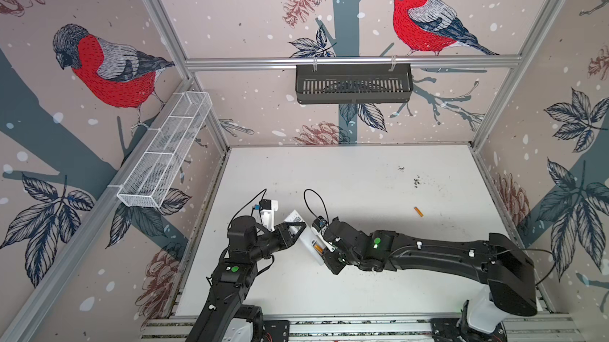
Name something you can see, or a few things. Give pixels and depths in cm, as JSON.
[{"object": "white wire mesh basket", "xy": [167, 144], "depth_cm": 82.7}, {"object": "aluminium top crossbar", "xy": [389, 62], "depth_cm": 94.2}, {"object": "aluminium front rail", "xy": [348, 333], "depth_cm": 75.9}]
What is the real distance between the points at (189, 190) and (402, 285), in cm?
84.6
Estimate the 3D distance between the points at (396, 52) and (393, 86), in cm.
12.7
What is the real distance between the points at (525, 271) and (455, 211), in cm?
56.1
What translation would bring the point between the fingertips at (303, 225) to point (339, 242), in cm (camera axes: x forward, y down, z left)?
-20.3, -0.6, -10.7
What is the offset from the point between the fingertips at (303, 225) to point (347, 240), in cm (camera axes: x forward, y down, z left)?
-20.1, -0.9, -12.4
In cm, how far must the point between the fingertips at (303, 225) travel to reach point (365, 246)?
24.5
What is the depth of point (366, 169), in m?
1.151
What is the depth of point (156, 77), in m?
0.860
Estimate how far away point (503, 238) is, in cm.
46.8
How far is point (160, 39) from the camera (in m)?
0.877
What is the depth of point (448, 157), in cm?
121.3
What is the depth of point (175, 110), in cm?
87.2
